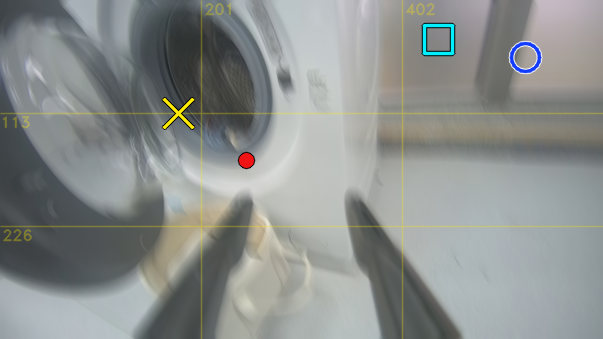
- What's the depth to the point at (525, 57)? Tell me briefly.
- It's 95.5 cm away.
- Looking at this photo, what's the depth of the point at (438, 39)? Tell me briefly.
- Depth: 104.7 cm.
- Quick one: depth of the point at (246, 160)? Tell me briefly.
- Looks like 53.6 cm.
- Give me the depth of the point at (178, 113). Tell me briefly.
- Roughly 58.0 cm.
